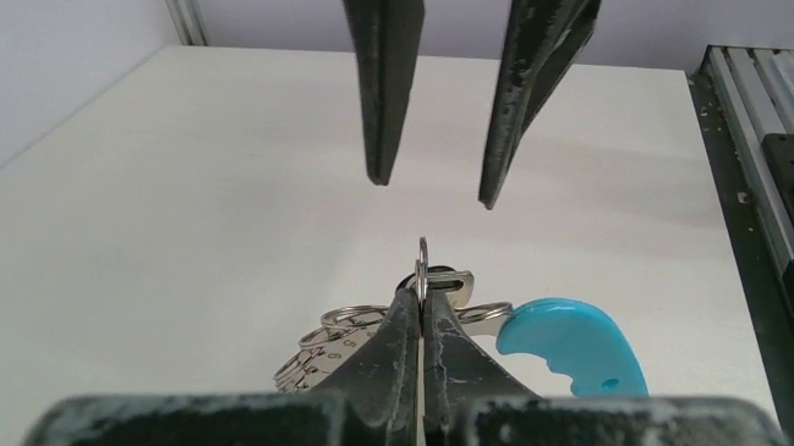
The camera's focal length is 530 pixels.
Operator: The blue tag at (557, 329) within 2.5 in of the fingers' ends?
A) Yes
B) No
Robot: A)
